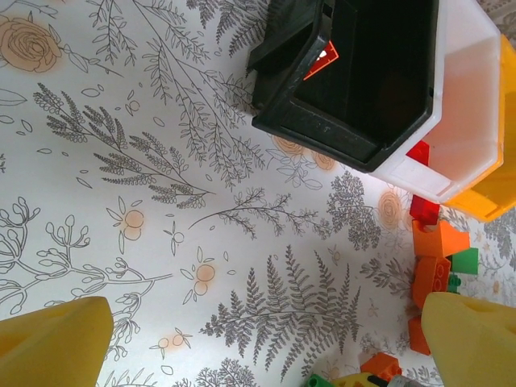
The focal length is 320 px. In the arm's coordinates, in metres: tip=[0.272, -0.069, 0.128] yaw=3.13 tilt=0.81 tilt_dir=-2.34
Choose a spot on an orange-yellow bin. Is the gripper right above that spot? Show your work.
Orange-yellow bin: at (496, 189)
Where the gripper would land: (152, 269)
Offset right in the image ≈ 0.405 m
Offset up in the image ≈ 0.065 m
Image right, in the arm's axes = (cos(yaw), sin(yaw)) = (cos(3.13), sin(3.13)) = (-1.000, 0.012)
Image up, in the arm's axes = (-sin(yaw), cos(yaw)) = (-0.012, -1.000)
Move = offset right × image right + offset up × image up = 0.405 × (-1.000, 0.012) + 0.065 × (-0.012, -1.000) = (-0.406, -0.060) m
New position = tip + move = (0.272, -0.069) + (-0.406, -0.060) = (-0.134, -0.129) m
Length of the move = √((-0.406)² + (-0.060)²) = 0.410 m
Lined up (within 0.02 m)? 0.410 ≥ 0.02, so no
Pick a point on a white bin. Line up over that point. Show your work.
White bin: at (468, 121)
Where the gripper would land: (152, 269)
Offset right in the image ≈ 0.296 m
Offset up in the image ≈ 0.128 m
Image right, in the arm's axes = (cos(yaw), sin(yaw)) = (cos(3.13), sin(3.13)) = (-1.000, 0.012)
Image up, in the arm's axes = (-sin(yaw), cos(yaw)) = (-0.012, -1.000)
Move = offset right × image right + offset up × image up = 0.296 × (-1.000, 0.012) + 0.128 × (-0.012, -1.000) = (-0.298, -0.124) m
New position = tip + move = (0.272, -0.069) + (-0.298, -0.124) = (-0.026, -0.193) m
Length of the move = √((-0.298)² + (-0.124)²) = 0.323 m
Lined up before the move (within 0.02 m)? 0.323 ≥ 0.02, so no
